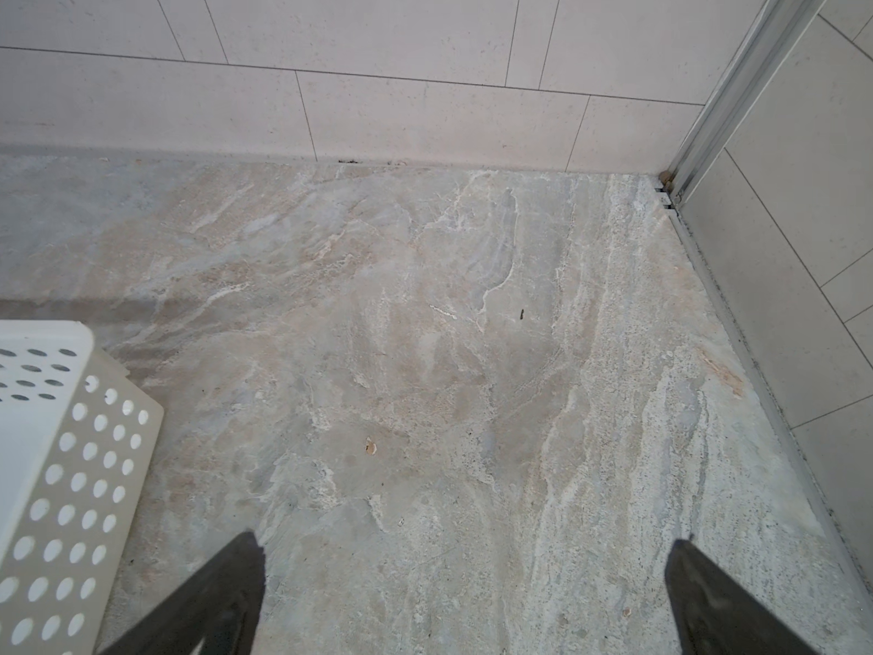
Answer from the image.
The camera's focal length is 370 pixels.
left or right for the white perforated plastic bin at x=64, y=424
Left
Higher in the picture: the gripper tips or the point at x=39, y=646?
The gripper tips
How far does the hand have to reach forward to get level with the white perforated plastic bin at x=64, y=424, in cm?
8.1 centimeters
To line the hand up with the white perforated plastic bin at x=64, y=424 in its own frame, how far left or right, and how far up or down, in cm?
21.3 centimeters left and 3.0 centimeters down
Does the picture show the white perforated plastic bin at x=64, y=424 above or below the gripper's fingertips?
Above
